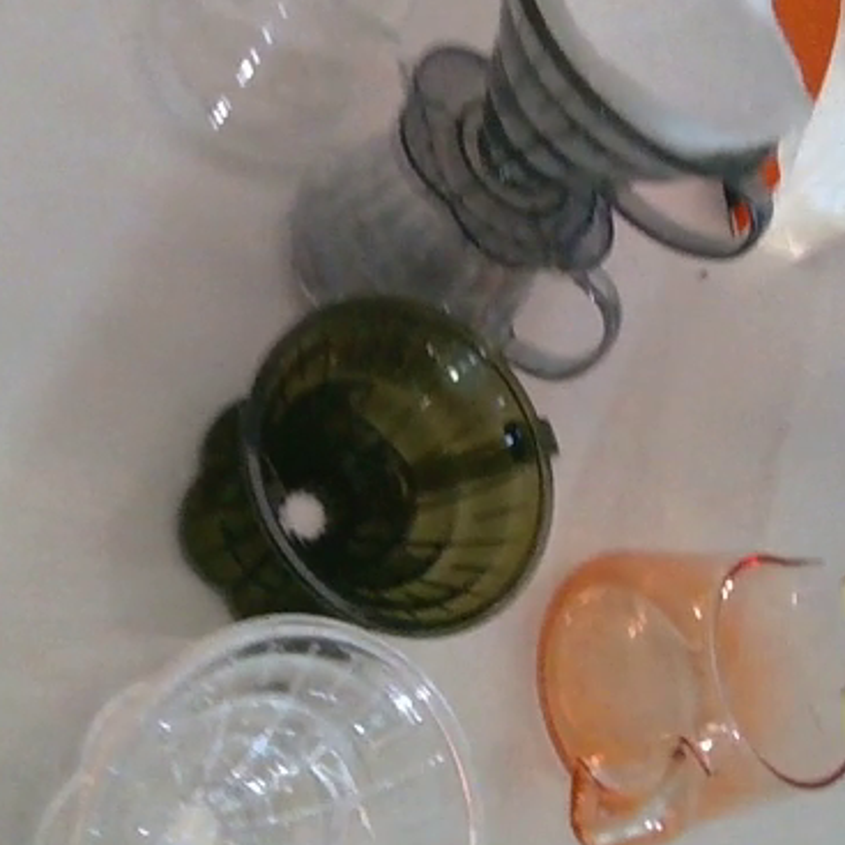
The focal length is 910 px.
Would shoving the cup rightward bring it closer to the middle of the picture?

no

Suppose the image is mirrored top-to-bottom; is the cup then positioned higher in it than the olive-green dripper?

yes

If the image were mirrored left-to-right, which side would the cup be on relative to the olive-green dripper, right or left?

left

